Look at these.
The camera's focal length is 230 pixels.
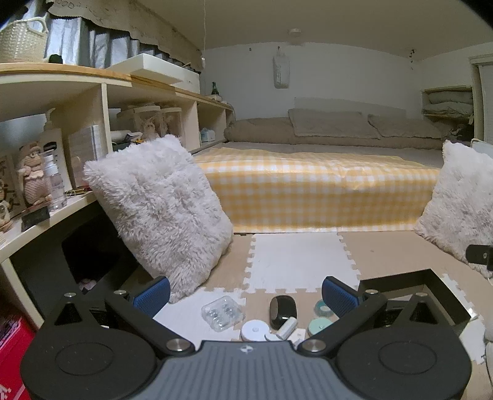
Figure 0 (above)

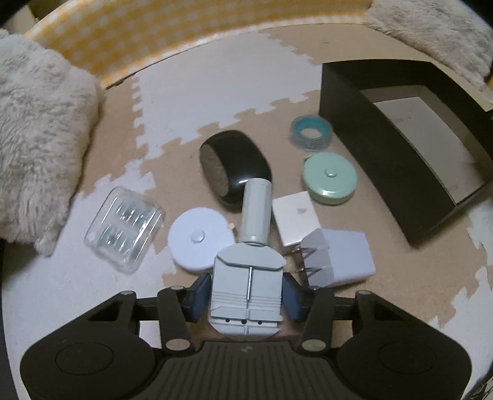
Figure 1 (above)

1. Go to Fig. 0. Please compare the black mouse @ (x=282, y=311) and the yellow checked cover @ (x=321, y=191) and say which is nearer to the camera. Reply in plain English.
Closer: the black mouse
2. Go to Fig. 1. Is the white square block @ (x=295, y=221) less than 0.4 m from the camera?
Yes
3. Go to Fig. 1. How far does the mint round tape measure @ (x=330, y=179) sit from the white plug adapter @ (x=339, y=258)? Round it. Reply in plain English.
Roughly 0.08 m.
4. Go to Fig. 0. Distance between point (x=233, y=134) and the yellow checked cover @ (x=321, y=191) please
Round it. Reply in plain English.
Just about 1.21 m.
